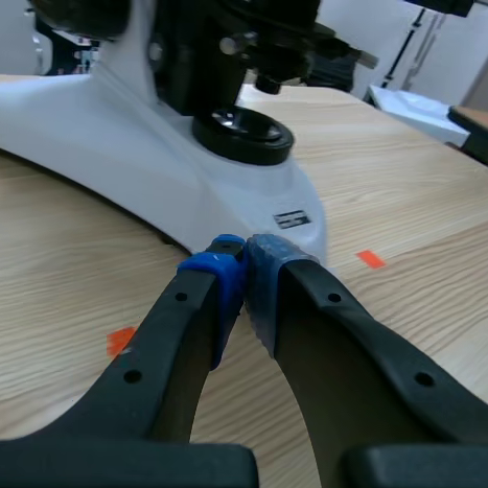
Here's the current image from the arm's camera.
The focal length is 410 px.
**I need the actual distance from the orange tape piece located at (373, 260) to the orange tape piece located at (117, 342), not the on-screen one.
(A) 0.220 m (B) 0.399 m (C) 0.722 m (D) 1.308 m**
A

